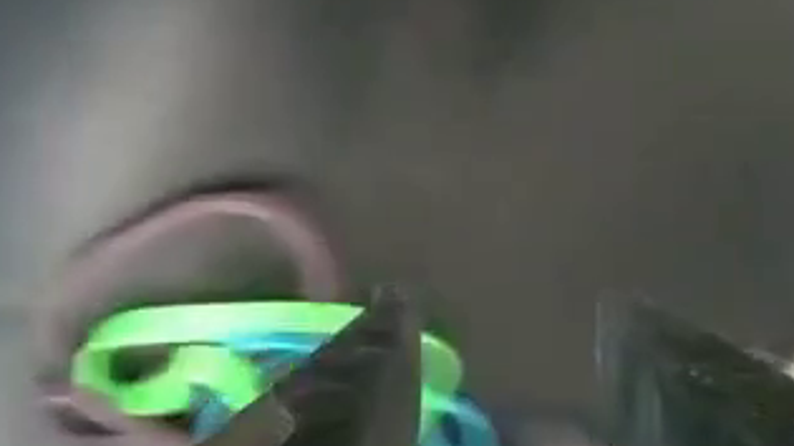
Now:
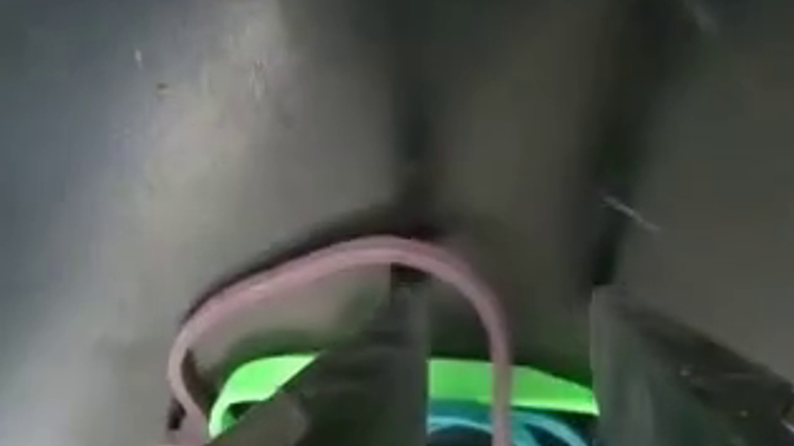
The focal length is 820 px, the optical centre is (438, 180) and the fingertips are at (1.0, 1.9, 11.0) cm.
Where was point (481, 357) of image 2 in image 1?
[311, 296]
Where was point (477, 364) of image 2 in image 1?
[314, 304]
